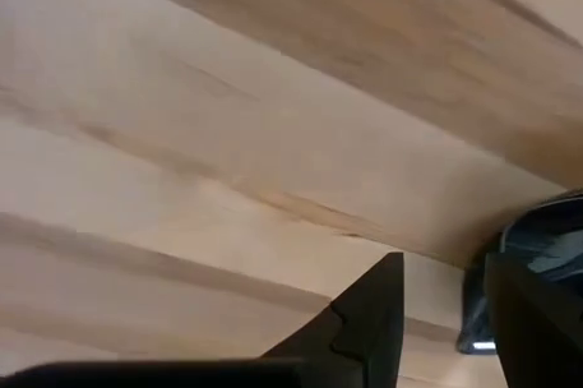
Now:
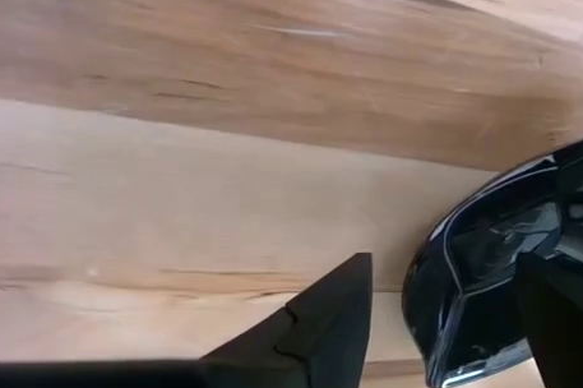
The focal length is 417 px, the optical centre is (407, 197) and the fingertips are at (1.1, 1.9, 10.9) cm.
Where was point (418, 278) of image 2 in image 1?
[480, 262]
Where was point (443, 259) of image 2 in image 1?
[498, 249]
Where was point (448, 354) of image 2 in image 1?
[477, 323]
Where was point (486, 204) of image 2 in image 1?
[550, 211]
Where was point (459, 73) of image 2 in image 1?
[566, 101]
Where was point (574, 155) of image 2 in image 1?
out of view
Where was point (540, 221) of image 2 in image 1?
out of view
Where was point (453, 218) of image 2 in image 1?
[520, 216]
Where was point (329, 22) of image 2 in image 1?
[488, 36]
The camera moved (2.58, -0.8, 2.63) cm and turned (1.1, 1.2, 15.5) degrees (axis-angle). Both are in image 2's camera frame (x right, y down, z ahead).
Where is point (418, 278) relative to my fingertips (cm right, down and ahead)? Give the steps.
Same point in image 1: (480, 262)
Lens distortion: small
Corrected for the turn = (480, 262) rotated by (-1.1, -1.2, -15.5) degrees = (487, 249)
Disparity in x = 487 - 418 = 69 px
Pixels from centre = 487 - 407 = 80 px
Depth = (focal length × move right - pixels from centre × move ahead) / disparity = (417 × 2.58 - 80 × 2.63) / 69 = (1075.86 - 210.4) / 69 = 865.46 / 69 = 12.5 cm
Right of the camera = (x - centre x) × depth / focal length = (418 - 407) × 12.5 / 417 = 0.3 cm
Down from the camera = (y - centre y) × depth / focal length = (278 - 197) × 12.5 / 417 = 2.4 cm
From the fingertips = (right, down, depth) - fingertips = (0.3, 2.4, 12.5) - (1.1, 1.9, 10.9) = (-0.8, 0.5, 1.6) cm
Between the fingers? maybe
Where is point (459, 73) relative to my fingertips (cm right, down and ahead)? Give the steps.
Same point in image 1: (566, 101)
Lens distortion: small
Corrected for the turn = (566, 101) rotated by (-1.1, -1.2, -15.5) degrees = (526, 73)
Disparity in x = 526 - 459 = 67 px
Pixels from centre = 526 - 407 = 119 px
Depth = (focal length × move right - pixels from centre × move ahead) / disparity = (417 × 2.58 - 119 × 2.63) / 67 = (1075.86 - 312.97) / 67 = 762.89 / 67 = 11.4 cm
Right of the camera = (x - centre x) × depth / focal length = (459 - 407) × 11.4 / 417 = 1.4 cm
Down from the camera = (y - centre y) × depth / focal length = (73 - 197) × 11.4 / 417 = -3.4 cm
From the fingertips = (right, down, depth) - fingertips = (1.4, -3.4, 11.4) - (1.1, 1.9, 10.9) = (0.3, -5.3, 0.5) cm
Between the fingers? no
